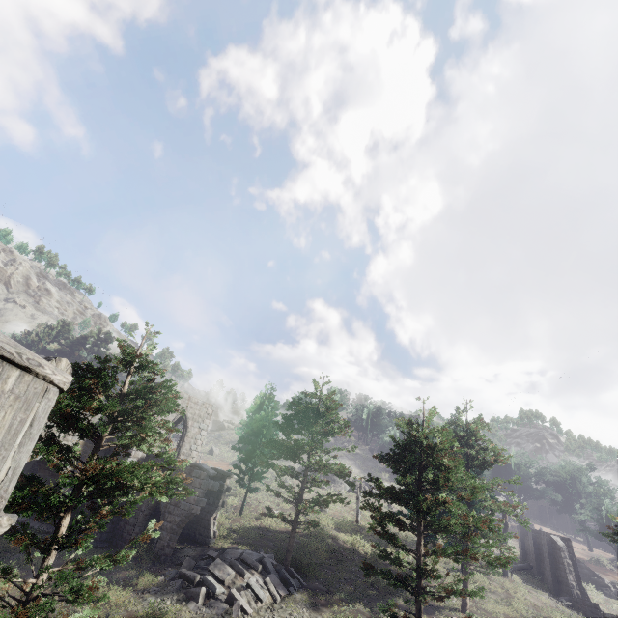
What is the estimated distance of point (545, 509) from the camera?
71.8m

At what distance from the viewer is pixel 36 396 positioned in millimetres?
6359

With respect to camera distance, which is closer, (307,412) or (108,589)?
(108,589)

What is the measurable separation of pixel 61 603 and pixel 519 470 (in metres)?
66.2

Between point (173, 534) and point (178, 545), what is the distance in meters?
2.99

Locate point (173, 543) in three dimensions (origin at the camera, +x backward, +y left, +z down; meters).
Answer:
(-17.16, 7.53, 13.00)

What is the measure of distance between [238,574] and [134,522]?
793 centimetres

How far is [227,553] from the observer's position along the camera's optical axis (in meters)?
17.2

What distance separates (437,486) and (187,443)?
762 inches

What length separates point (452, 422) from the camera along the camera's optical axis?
23.1 m

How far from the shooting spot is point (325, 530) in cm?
2666

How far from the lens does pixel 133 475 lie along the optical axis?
369 inches

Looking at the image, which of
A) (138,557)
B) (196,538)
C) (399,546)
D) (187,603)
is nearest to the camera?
(399,546)

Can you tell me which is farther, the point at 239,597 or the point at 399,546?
the point at 239,597

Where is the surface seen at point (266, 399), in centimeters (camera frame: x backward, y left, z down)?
(-4106, 558, 1200)

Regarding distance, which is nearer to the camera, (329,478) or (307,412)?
(307,412)

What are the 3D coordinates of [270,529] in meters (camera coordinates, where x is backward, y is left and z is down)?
(-24.27, 3.00, 17.33)

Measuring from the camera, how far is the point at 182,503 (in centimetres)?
1803

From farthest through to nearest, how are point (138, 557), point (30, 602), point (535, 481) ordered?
point (535, 481) → point (138, 557) → point (30, 602)

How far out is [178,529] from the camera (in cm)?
1744

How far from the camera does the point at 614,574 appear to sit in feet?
120

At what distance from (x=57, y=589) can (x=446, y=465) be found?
1728 centimetres

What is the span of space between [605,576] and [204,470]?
48.5 metres
